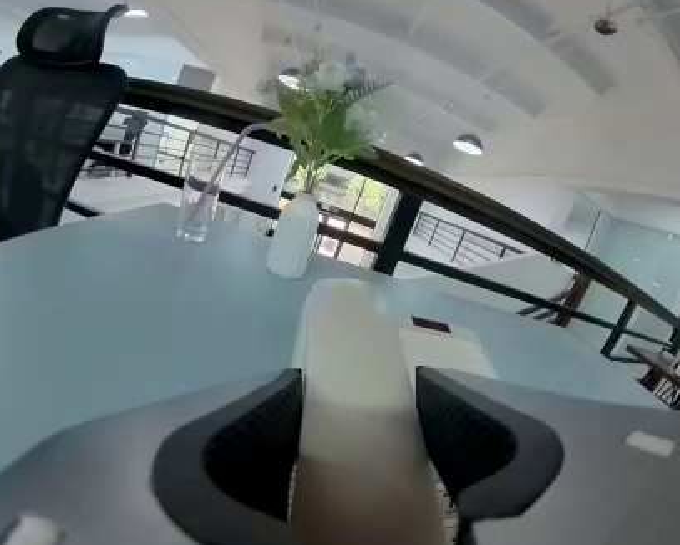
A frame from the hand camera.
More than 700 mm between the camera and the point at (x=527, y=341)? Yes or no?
no

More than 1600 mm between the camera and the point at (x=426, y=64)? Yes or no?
yes

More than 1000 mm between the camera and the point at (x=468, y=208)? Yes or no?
no

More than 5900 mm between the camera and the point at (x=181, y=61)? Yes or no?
no

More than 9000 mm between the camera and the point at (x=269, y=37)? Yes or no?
no

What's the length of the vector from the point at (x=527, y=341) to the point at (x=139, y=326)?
62 cm

